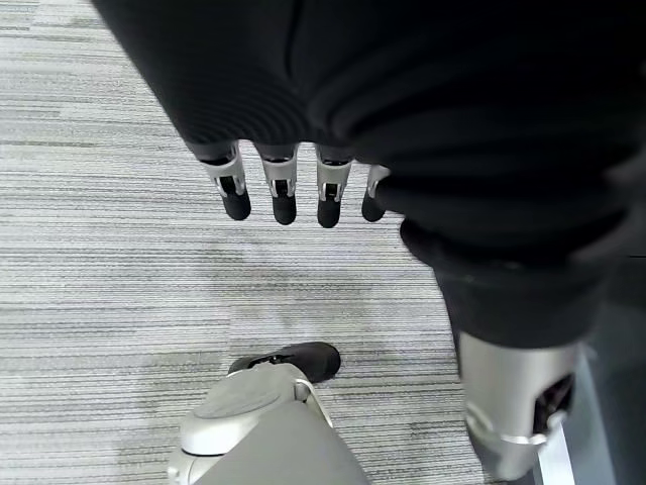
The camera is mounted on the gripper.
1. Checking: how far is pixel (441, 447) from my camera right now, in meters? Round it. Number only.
0.53
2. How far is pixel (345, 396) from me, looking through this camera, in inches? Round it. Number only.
21
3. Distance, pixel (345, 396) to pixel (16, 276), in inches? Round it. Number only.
23
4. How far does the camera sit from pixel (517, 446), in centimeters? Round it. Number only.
6
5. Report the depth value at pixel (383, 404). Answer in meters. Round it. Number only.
0.54
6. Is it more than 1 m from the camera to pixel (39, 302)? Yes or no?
No.
